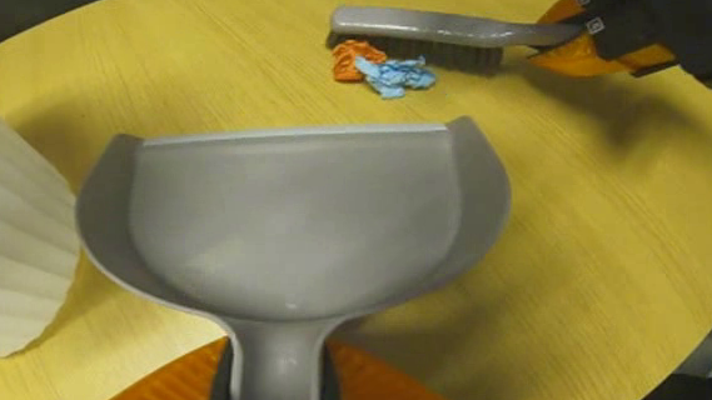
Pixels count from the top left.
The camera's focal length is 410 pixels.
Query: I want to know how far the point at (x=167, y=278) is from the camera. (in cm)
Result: The camera is 16.0 centimeters from the point at (x=167, y=278).
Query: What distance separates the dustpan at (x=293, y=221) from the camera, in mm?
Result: Close to 185 millimeters.
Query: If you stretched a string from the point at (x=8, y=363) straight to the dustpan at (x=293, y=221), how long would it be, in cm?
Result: Just about 18.7 centimeters.
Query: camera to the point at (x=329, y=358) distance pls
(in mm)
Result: The depth is 116 millimeters.
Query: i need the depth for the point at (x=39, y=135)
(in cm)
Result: 24.4 centimeters.
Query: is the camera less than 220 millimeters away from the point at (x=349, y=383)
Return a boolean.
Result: True
